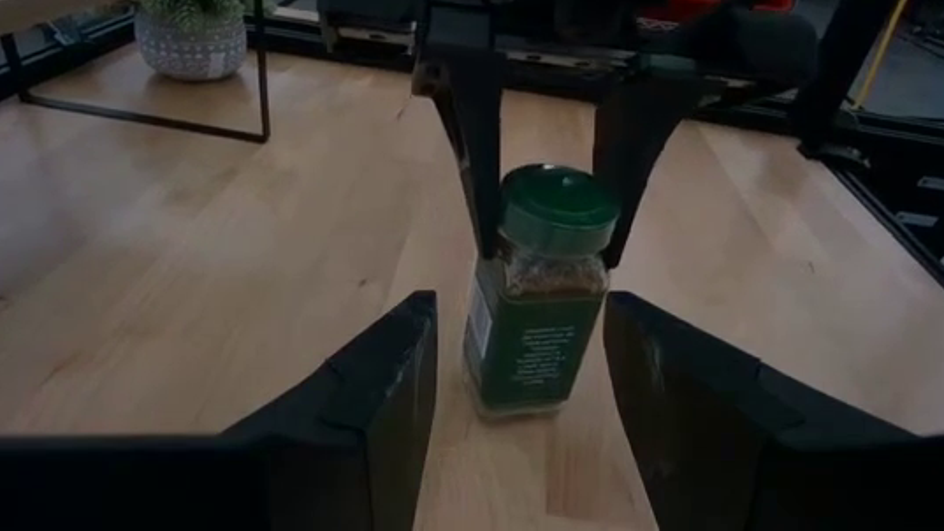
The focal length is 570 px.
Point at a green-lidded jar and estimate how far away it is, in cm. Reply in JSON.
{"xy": [540, 290], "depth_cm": 19.7}
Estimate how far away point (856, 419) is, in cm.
6.1
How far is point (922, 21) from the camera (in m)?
4.394
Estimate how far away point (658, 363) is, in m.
0.083
